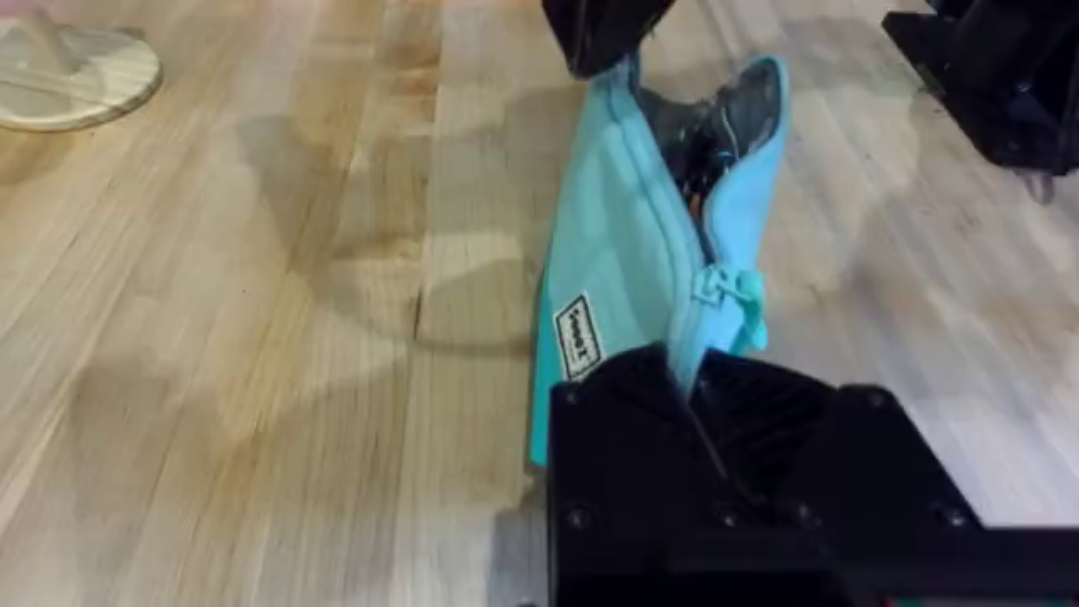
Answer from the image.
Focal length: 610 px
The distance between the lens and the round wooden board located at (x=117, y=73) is 37.8 centimetres.
